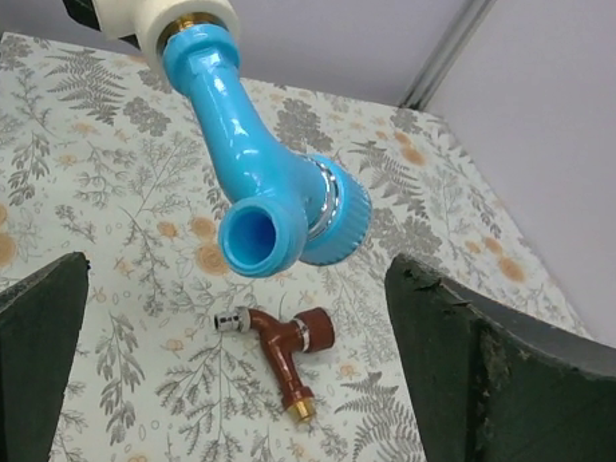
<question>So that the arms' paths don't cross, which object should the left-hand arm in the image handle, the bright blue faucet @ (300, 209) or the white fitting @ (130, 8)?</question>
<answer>the white fitting</answer>
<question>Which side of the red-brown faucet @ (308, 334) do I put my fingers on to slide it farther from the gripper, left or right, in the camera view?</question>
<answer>left</answer>
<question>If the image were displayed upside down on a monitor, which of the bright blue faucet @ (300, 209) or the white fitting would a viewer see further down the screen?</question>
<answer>the white fitting</answer>
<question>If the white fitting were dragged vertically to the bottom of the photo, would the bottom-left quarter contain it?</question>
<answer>yes</answer>
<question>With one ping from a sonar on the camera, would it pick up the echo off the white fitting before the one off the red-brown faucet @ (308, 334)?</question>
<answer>yes</answer>
